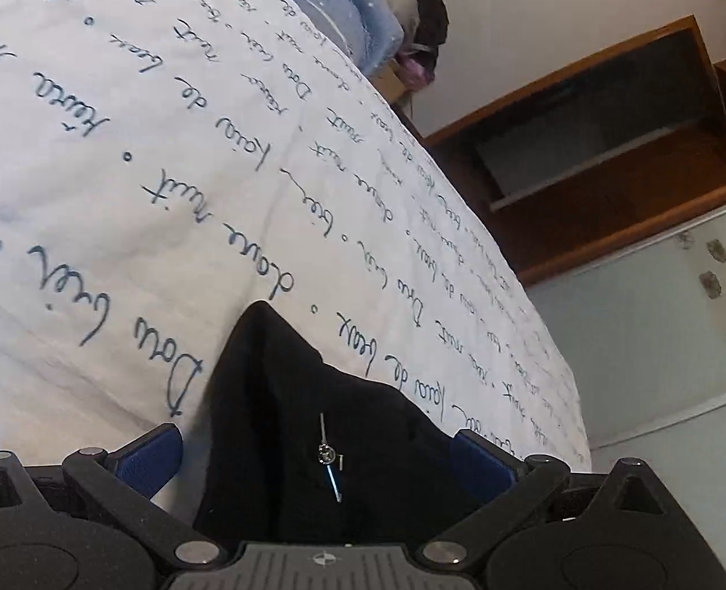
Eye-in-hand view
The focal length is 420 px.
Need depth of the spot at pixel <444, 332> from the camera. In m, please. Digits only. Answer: 0.341
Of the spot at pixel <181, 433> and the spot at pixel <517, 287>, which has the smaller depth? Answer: spot at pixel <181, 433>
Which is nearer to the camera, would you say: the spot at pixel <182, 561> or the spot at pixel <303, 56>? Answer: spot at pixel <182, 561>
